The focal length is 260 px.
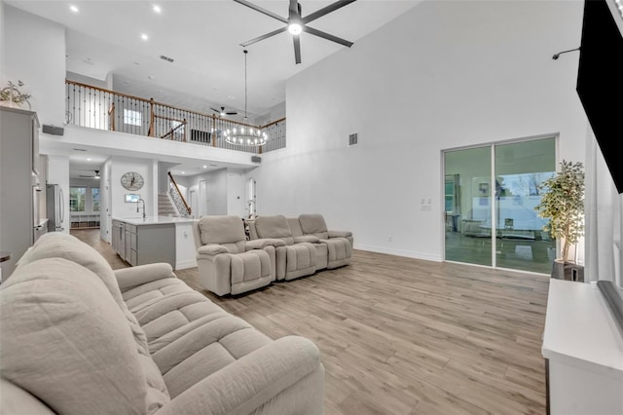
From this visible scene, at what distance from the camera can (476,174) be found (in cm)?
484

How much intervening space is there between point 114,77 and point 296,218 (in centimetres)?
890

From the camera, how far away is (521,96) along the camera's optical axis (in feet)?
13.9

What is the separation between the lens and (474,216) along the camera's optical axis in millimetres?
4855

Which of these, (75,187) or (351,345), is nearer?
(351,345)

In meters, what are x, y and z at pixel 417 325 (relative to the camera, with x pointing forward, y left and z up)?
(2.52, -1.03, -1.15)

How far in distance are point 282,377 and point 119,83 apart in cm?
1200

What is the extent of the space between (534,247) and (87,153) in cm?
1076

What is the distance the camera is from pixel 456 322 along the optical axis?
8.44 feet

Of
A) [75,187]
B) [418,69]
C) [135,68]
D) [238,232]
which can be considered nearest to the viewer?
[238,232]

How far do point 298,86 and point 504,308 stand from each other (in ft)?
25.9

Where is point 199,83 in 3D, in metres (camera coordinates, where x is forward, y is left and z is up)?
(9.23, 4.00, 4.42)

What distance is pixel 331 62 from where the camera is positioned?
736 centimetres

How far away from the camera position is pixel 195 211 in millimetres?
13672

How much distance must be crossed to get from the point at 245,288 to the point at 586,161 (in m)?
3.96

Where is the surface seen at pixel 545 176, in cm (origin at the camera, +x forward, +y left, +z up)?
(414, -374, 49)

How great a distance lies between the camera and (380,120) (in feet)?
20.2

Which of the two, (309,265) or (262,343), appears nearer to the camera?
(262,343)

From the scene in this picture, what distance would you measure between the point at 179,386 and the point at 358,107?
6702 mm

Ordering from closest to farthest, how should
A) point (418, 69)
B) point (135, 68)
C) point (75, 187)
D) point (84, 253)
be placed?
point (84, 253)
point (418, 69)
point (135, 68)
point (75, 187)

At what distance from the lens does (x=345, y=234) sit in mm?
4926

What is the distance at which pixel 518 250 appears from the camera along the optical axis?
4520mm

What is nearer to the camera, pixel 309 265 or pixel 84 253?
pixel 84 253
